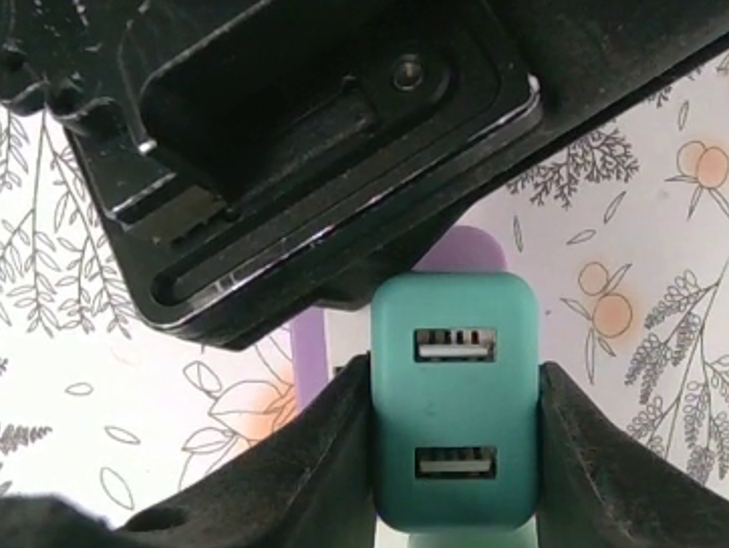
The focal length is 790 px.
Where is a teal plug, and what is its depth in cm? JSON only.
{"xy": [456, 337], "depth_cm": 12.3}
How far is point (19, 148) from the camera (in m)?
0.191
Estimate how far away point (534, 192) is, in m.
0.207
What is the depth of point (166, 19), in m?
0.074
